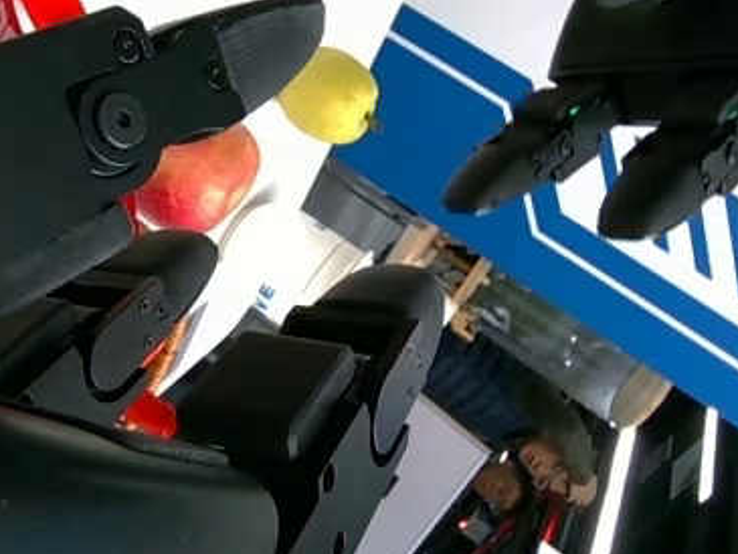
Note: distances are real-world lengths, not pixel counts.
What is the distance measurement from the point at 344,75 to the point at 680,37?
213mm

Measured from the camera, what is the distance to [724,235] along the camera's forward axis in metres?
1.139

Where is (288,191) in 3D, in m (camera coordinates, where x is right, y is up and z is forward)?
(-0.070, 0.074, 0.681)

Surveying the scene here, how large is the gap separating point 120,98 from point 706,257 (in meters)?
1.184

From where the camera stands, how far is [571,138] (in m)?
0.339

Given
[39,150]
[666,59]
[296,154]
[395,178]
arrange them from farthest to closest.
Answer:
[395,178] → [296,154] → [666,59] → [39,150]

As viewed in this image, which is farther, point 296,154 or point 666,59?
point 296,154

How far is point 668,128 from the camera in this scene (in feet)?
1.008

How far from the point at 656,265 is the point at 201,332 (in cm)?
72.7

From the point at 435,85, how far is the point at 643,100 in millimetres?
934

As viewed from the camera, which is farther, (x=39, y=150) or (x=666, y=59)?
(x=666, y=59)

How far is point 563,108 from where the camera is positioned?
337 mm

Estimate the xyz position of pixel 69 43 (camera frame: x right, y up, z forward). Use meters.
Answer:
(-0.031, 0.024, 0.078)

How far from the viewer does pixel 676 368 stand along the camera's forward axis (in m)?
1.243

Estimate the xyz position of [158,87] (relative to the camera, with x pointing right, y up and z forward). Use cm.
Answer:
(-2.4, 2.1, 8.7)

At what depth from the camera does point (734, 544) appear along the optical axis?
12.917 ft

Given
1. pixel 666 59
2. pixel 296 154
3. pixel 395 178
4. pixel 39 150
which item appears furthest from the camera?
pixel 395 178

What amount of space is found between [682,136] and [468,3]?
94.0 centimetres

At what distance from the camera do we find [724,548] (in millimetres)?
3974

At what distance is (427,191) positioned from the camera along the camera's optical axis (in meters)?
1.295

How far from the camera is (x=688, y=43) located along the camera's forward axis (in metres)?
0.309

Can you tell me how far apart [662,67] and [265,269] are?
34.5 centimetres

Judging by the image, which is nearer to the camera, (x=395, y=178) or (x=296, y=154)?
(x=296, y=154)
